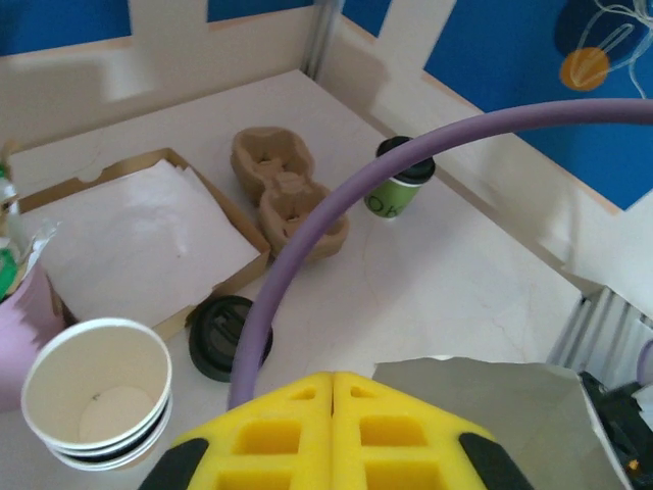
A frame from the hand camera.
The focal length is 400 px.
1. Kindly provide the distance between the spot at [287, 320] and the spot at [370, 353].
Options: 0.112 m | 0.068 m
0.112 m
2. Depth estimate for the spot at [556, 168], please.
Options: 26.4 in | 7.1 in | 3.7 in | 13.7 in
26.4 in
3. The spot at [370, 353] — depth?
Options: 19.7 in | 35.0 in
19.7 in
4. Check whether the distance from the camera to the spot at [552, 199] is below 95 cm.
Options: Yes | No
Yes
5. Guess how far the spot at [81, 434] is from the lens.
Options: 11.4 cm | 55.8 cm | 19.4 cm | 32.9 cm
32.9 cm
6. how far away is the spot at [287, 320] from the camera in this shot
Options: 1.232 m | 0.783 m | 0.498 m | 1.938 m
0.498 m
